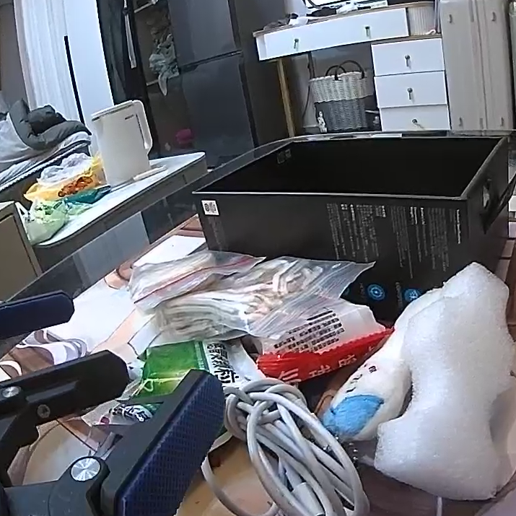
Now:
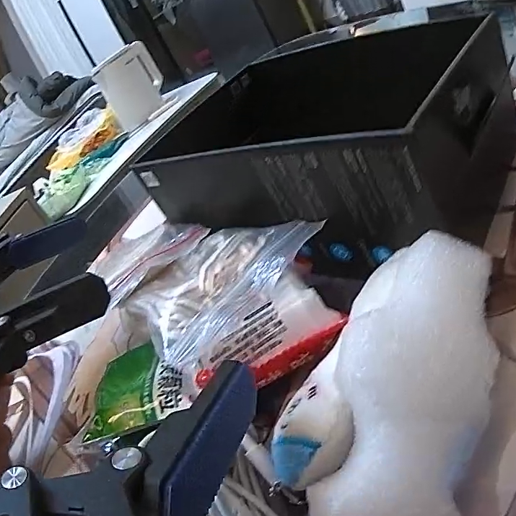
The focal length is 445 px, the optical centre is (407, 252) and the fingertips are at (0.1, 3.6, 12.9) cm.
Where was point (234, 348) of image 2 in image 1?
[298, 339]
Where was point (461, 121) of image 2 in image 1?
[483, 209]
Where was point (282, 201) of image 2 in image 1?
[341, 242]
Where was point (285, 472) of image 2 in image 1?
[355, 419]
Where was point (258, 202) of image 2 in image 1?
[316, 241]
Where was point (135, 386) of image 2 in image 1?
[189, 363]
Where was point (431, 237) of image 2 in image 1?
[473, 266]
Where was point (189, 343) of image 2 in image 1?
[268, 325]
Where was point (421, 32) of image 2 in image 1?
[443, 141]
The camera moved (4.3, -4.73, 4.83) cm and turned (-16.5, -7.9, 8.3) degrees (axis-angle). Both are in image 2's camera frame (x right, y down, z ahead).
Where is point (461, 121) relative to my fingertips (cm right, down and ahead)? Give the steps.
Match in image 1: (483, 209)
Lens distortion: small
Without the rotation = (483, 209) rotated by (16.5, 7.9, -8.3) degrees = (539, 51)
Shift in x = 539 - 461 = 78 px
Pixels from centre = 539 - 407 = 132 px
Depth = (focal length · move right - pixels from centre · move ahead) / shift = (445 · 4.3 - 132 · 4.83) / 78 = (1913.5 - 637.56) / 78 = 1275.94 / 78 = 16.4 cm
Right of the camera ≈ 2.0 cm
Down from the camera ≈ -5.0 cm
Offset = (right, down, depth) - fingertips = (2.0, -5.0, 16.4) - (0.1, 3.6, 12.9) = (1.9, -8.6, 3.5) cm
Between the fingers? no
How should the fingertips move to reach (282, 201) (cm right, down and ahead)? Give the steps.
Match in image 1: (341, 242)
Lens distortion: small
Without the rotation = (341, 242) rotated by (16.5, 7.9, -8.3) degrees = (391, 116)
Shift in x = 391 - 282 = 109 px
Pixels from centre = 391 - 407 = -16 px
Depth = (focal length · move right - pixels from centre · move ahead) / shift = (445 · 4.3 - (-16) · 4.83) / 109 = (1913.5 - (-77.28)) / 109 = 1990.78 / 109 = 18.3 cm
Right of the camera ≈ -5.3 cm
Down from the camera ≈ -2.1 cm
Offset = (right, down, depth) - fingertips = (-5.3, -2.1, 18.3) - (0.1, 3.6, 12.9) = (-5.4, -5.7, 5.4) cm
Between the fingers? no
